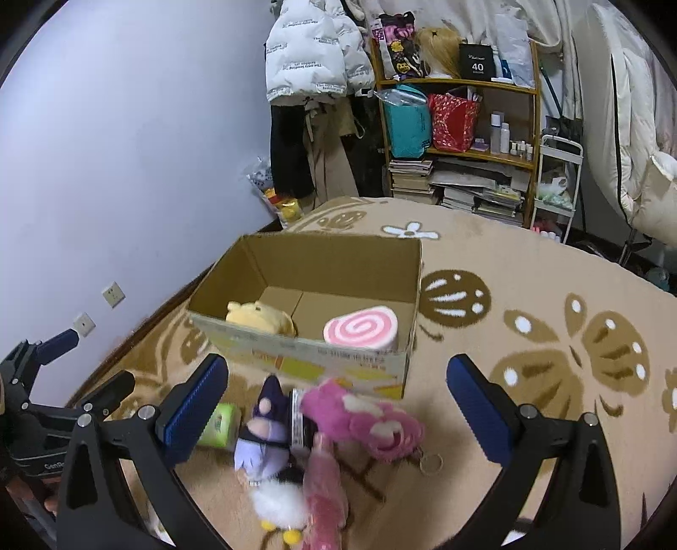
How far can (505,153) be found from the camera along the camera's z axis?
88.1cm

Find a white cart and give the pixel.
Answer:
(554, 178)

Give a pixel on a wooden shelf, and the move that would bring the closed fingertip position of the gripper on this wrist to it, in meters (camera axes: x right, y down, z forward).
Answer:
(481, 156), offset (0.608, -0.563, 0.765)

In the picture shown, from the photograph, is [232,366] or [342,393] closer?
[342,393]

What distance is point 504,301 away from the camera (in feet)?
1.071

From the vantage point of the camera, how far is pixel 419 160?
1046 millimetres

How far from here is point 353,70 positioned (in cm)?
78.0

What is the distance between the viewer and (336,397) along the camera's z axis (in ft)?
0.762

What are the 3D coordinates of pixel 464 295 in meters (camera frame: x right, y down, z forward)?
(0.186, 0.021, 0.349)

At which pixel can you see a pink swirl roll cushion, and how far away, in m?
(362, 330), 0.255 m

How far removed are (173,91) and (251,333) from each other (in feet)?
3.911

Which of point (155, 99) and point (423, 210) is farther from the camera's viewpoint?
point (155, 99)

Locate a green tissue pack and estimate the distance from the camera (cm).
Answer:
(218,425), 22.9 cm

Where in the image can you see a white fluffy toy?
[279,506]

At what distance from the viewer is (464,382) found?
0.084 metres

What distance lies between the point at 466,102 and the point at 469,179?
35.7 centimetres

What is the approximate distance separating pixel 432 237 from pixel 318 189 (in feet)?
2.908

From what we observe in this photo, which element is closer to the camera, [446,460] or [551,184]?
[446,460]

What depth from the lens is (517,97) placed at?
0.760 metres

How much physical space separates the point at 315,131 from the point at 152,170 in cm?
74.1

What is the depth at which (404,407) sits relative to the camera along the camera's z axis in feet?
0.831

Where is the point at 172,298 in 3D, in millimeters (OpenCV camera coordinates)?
(-800, 89, 1086)

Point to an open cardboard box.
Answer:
(305, 358)
